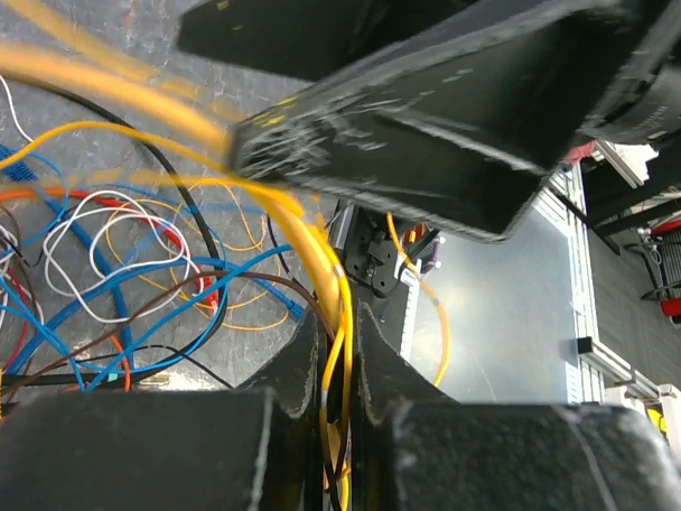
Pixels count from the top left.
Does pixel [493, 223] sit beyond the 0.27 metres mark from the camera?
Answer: No
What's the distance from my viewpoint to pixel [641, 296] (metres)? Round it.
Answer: 2.89 metres
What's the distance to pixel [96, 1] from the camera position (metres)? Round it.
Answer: 0.41 metres
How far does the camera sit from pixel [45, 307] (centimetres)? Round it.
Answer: 30 centimetres
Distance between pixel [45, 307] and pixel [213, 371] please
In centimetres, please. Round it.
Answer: 13 centimetres
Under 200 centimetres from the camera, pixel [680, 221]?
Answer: No
